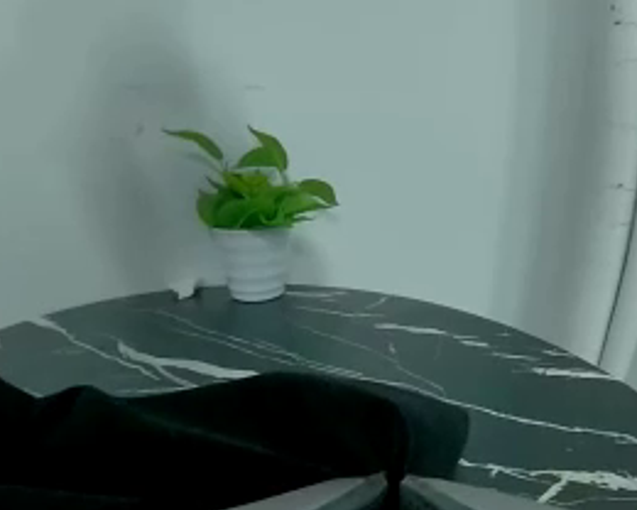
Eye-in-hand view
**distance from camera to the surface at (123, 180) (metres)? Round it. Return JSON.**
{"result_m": 0.51}

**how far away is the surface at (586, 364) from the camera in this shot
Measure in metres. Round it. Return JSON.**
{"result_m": 0.28}

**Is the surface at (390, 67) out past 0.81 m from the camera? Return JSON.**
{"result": false}

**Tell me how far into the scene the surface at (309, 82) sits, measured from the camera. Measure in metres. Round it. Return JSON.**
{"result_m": 0.56}

